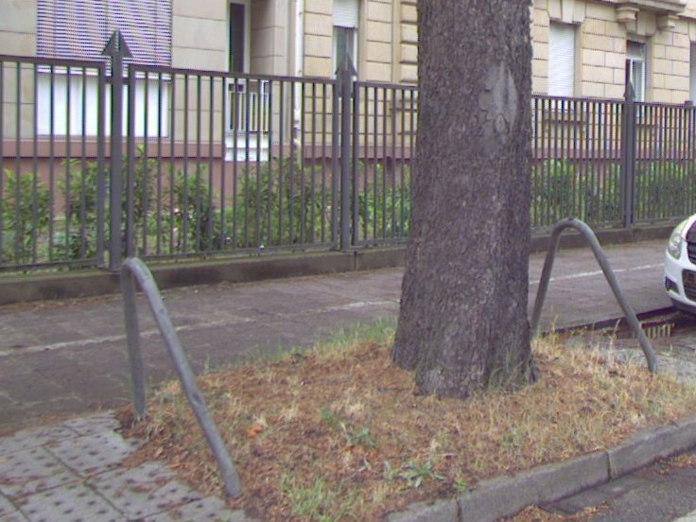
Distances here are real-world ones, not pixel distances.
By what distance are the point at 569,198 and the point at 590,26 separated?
9.80 metres

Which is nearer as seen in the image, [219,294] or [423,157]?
[423,157]

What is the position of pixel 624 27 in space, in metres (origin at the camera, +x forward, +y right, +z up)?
(22.11, 6.76, 5.47)

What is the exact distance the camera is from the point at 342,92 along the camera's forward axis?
9.80 m

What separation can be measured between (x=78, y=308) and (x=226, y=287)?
148cm

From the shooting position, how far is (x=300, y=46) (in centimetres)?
1643

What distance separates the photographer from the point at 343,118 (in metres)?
9.80

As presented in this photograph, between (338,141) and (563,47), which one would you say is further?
(563,47)

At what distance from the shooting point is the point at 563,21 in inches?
826

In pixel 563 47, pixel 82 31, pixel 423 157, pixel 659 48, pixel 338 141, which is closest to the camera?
pixel 423 157

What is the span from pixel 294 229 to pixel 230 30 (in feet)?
30.7

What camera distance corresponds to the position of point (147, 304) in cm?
780

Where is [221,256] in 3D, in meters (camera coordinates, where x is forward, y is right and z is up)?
(9.23, -1.21, 0.05)

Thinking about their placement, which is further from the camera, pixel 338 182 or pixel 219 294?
pixel 338 182

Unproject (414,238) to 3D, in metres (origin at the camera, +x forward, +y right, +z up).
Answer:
(5.17, 0.37, 0.12)

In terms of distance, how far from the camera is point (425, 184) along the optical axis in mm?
4999

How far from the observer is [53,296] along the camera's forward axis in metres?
7.97

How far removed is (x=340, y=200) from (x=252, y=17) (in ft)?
24.4

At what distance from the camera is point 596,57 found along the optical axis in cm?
2151

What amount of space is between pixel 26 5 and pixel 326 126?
6081 millimetres

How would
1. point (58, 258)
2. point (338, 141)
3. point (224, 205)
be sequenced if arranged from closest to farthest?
point (58, 258), point (338, 141), point (224, 205)

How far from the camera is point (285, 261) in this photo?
30.7ft

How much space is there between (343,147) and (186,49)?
20.2ft
